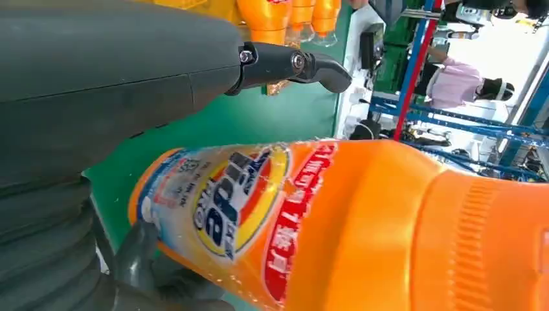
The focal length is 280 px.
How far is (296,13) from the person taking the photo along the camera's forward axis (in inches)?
17.44

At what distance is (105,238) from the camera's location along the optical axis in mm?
317

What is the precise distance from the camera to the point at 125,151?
0.309 meters
